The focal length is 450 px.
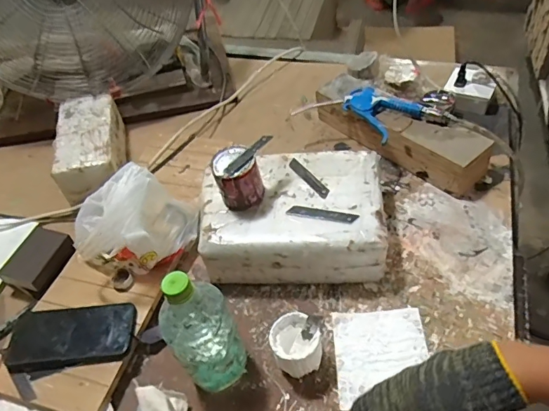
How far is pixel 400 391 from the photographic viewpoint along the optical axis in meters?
0.39

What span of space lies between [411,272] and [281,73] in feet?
1.94

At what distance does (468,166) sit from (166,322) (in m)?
0.51

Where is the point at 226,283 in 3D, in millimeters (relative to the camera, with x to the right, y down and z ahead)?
(-74, 119, 685)

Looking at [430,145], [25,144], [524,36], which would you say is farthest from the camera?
[524,36]

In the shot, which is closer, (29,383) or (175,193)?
(29,383)

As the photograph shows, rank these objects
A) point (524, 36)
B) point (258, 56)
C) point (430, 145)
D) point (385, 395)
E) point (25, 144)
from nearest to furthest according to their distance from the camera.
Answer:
1. point (385, 395)
2. point (430, 145)
3. point (25, 144)
4. point (258, 56)
5. point (524, 36)

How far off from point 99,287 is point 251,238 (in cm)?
25.5

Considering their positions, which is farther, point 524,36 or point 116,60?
point 524,36

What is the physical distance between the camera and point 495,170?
29.62 inches

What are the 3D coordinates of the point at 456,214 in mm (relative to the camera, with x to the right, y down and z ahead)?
(290, 15, 710)

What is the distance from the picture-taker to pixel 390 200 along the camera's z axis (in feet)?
2.46

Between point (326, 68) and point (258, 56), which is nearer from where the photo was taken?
point (326, 68)

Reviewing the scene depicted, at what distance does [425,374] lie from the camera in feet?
1.25

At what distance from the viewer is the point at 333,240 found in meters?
0.60

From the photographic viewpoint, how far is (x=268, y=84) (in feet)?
3.36

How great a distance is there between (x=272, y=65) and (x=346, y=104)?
0.34 m

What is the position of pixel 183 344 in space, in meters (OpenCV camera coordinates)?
(-0.100, 0.153, 0.492)

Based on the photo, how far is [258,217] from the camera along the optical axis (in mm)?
646

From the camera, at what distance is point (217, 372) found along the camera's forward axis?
0.54 m

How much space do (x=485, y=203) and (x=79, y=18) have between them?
863 millimetres

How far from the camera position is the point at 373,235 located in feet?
1.97

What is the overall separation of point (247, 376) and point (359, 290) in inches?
7.84
